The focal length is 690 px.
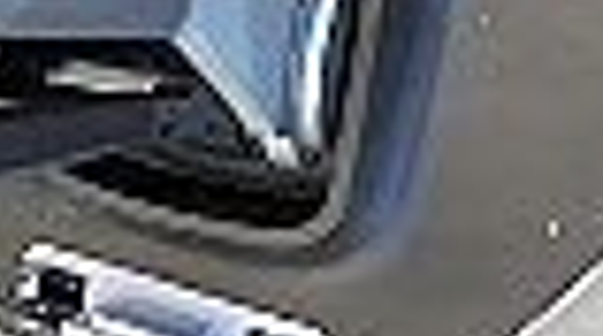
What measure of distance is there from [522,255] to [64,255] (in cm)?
29.0

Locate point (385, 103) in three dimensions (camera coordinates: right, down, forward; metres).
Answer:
(0.043, -0.034, 0.364)

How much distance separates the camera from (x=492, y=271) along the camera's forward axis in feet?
1.216

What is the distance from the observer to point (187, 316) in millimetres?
430

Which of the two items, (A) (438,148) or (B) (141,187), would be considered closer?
(A) (438,148)

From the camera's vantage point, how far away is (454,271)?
376 millimetres

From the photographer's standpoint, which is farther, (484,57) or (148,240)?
(148,240)

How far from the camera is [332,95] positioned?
34.0cm

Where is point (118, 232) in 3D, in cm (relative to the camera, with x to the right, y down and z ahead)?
(-12.2, 4.3, 45.0)

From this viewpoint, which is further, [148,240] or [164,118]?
[148,240]

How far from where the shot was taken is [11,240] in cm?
48.0

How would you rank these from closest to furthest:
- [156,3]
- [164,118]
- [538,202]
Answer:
1. [156,3]
2. [164,118]
3. [538,202]

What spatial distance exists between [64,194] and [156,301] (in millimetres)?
100

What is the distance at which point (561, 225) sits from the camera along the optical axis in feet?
1.188

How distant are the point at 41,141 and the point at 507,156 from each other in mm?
243

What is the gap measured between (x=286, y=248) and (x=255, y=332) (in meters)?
0.056

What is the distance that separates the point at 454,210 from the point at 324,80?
10.4cm

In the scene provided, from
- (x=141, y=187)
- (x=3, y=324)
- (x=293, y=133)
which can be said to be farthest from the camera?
(x=3, y=324)

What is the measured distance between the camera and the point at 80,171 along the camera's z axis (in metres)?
0.440

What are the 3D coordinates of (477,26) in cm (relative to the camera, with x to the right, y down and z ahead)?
(9.0, -7.4, 36.7)

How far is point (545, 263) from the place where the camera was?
14.39 inches

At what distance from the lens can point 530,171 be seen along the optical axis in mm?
364

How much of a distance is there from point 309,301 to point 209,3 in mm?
207
